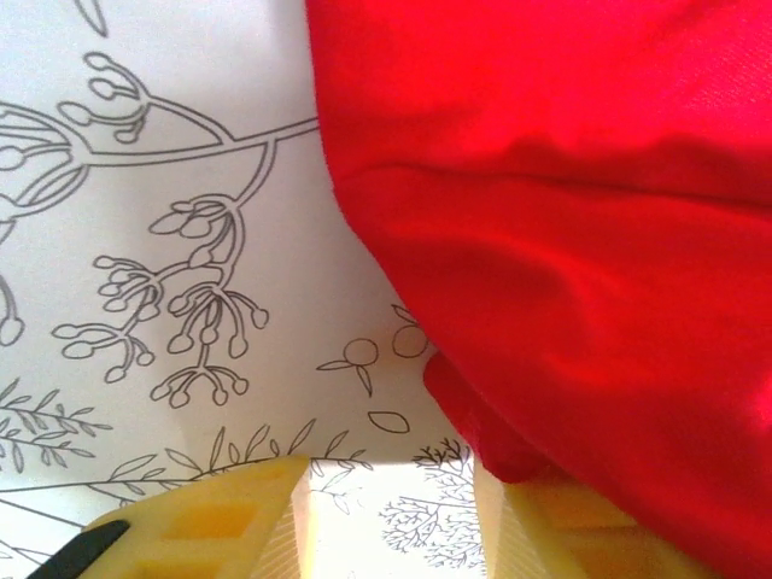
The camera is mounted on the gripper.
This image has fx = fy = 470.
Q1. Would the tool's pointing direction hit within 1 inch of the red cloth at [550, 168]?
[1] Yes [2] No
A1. [2]

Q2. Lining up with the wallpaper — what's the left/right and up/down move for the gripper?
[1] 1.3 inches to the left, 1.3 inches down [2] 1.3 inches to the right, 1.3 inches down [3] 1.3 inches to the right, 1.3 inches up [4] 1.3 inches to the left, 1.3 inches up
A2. [4]

